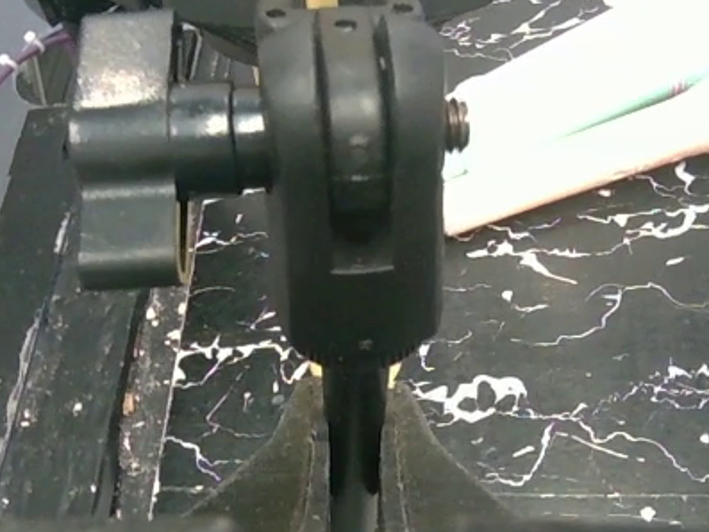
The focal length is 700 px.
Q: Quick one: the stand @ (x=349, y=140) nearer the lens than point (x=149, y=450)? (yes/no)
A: yes
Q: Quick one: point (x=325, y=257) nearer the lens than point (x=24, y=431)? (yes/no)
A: yes
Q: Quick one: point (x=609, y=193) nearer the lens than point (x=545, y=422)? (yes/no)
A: no
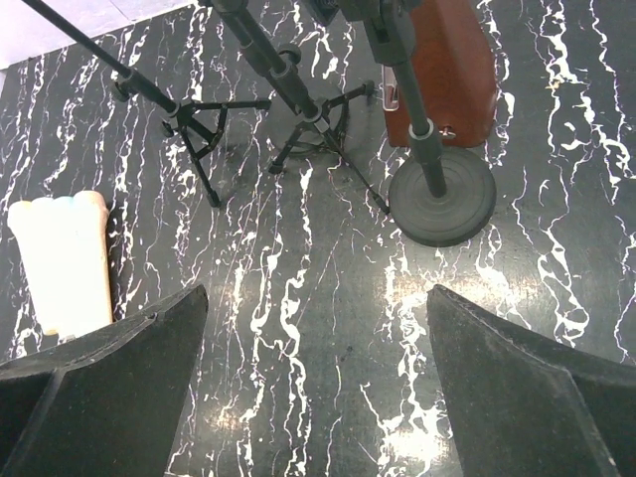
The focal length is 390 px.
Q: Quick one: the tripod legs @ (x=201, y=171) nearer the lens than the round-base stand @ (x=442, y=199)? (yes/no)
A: no
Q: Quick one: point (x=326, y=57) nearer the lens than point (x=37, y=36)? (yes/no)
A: yes
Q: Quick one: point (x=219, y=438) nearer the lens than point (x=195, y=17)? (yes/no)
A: yes
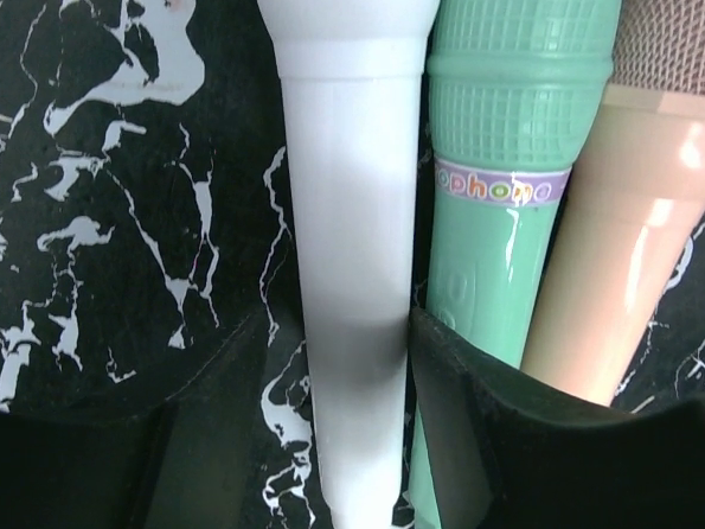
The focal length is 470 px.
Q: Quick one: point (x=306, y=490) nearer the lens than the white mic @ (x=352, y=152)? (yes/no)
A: no
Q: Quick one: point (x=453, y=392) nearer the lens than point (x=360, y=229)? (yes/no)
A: yes
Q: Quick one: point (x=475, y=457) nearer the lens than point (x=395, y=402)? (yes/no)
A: yes
